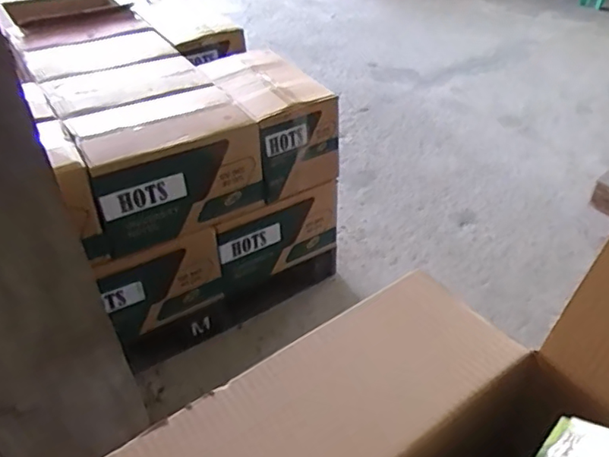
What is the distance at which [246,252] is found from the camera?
167.9cm

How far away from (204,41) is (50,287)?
122.4 centimetres

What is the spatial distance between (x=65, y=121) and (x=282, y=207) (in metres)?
0.640

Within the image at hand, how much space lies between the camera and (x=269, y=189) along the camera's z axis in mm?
1590

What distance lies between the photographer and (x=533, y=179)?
2414 millimetres

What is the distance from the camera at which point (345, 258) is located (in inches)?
83.03

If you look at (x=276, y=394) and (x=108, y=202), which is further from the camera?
(x=108, y=202)

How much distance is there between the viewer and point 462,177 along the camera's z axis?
2.470 m

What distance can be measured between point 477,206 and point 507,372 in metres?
1.883

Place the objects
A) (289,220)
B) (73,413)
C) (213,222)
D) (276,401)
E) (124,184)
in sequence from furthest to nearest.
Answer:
1. (289,220)
2. (213,222)
3. (124,184)
4. (73,413)
5. (276,401)

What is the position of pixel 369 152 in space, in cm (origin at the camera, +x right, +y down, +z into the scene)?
(33.7, -39.3, 268.3)

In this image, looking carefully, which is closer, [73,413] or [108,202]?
[73,413]

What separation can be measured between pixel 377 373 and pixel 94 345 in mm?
755

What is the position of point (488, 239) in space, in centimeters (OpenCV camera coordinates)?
(76.9, 4.6, 214.0)

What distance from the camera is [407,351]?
1.773ft

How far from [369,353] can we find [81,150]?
1.039 metres

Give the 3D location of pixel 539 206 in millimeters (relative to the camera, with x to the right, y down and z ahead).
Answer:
(1057, -100, 2278)

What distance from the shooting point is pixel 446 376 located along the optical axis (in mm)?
516

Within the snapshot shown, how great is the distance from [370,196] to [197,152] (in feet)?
3.730

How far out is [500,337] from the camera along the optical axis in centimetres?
54.9

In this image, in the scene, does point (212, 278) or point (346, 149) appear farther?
point (346, 149)

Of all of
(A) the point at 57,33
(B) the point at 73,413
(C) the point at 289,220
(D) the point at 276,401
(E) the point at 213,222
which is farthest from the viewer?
(A) the point at 57,33

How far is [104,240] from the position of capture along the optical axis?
4.489 ft
